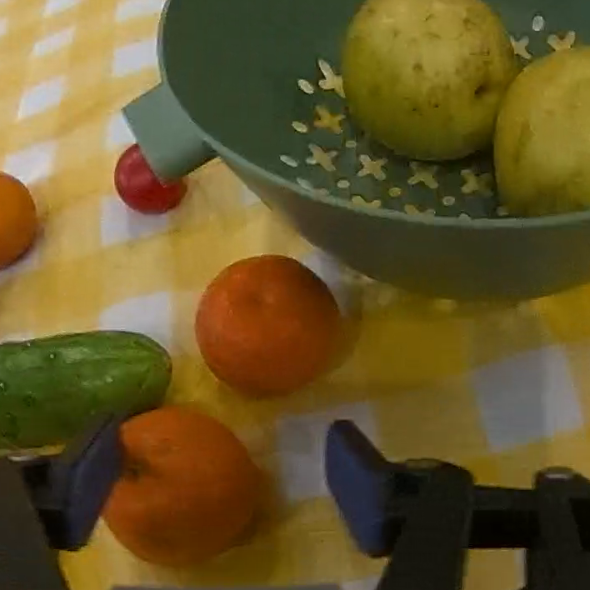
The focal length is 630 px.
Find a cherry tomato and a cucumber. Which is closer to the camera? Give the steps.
Cherry tomato: pixel (134, 195), depth ≈ 24.0 cm
Cucumber: pixel (27, 394), depth ≈ 19.0 cm
Compare the depths: 19.0 < 24.0
Closer to the camera: cucumber
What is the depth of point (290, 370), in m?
0.177
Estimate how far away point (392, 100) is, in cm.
18.6
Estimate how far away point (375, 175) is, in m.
0.223
